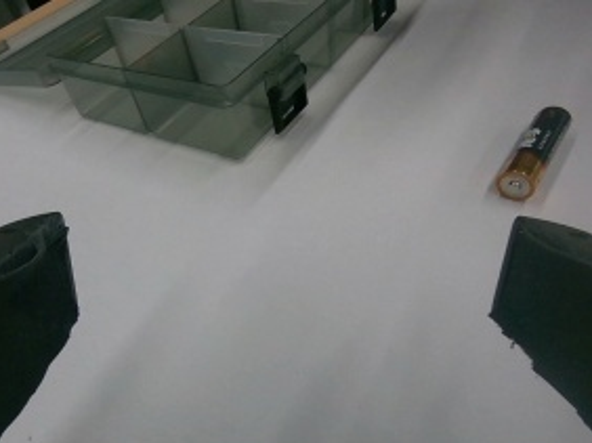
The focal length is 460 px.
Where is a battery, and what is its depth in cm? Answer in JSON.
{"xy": [519, 177], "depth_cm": 17.6}
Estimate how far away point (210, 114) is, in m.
0.21
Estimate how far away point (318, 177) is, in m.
0.21
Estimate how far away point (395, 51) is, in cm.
27.8
